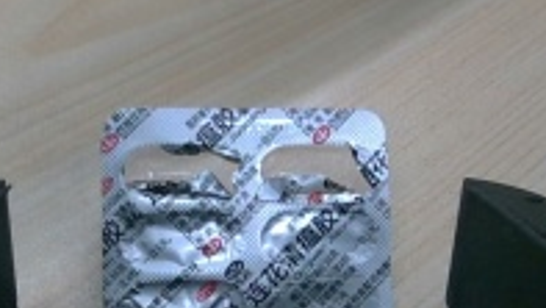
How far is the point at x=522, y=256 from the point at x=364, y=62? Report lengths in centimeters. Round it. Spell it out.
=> nine centimetres
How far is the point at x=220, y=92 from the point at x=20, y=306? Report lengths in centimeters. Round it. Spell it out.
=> seven centimetres
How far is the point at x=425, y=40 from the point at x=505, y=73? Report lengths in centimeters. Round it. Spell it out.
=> two centimetres
